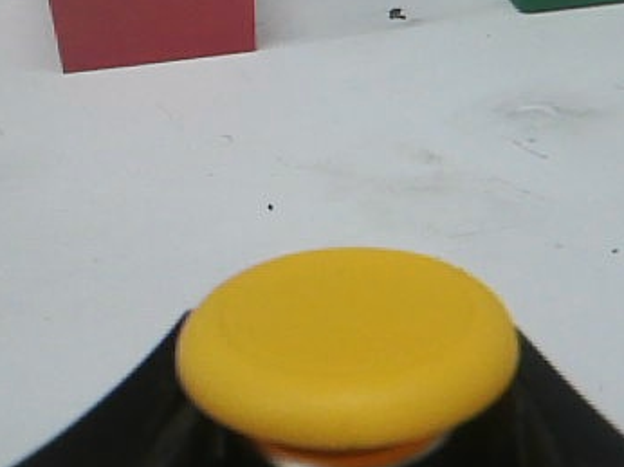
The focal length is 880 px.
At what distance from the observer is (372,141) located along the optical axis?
248 millimetres

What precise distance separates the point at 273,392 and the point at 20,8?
24.3 cm

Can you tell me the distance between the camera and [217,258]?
0.213m

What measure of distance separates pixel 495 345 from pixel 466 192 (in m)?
0.138

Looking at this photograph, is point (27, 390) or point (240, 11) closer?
point (27, 390)

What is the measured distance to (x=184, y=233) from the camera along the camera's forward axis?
0.718 feet

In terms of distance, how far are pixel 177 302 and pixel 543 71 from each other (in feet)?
0.472

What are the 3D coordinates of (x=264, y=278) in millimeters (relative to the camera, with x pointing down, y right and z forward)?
(5, -6, 109)

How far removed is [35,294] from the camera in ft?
0.667

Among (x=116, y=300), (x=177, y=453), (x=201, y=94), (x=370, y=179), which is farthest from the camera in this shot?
(x=201, y=94)

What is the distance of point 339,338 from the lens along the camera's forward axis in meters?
0.097

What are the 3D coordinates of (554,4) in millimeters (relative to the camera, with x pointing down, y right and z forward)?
(-80, 85, 301)

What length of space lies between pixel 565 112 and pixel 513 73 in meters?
0.025

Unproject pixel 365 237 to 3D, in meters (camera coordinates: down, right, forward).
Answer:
(0.001, 0.013, 0.219)

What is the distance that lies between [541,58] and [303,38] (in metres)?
0.078

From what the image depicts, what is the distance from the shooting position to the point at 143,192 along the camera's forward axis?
0.230 metres

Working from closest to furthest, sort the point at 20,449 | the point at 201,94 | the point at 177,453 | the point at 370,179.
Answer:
the point at 177,453, the point at 20,449, the point at 370,179, the point at 201,94

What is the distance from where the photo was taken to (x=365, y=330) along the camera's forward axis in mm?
98

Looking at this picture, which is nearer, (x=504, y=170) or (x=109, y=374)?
(x=109, y=374)

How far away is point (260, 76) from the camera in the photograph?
270 mm

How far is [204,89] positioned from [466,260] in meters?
0.100

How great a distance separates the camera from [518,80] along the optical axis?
0.272 meters

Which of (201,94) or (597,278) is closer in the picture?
(597,278)
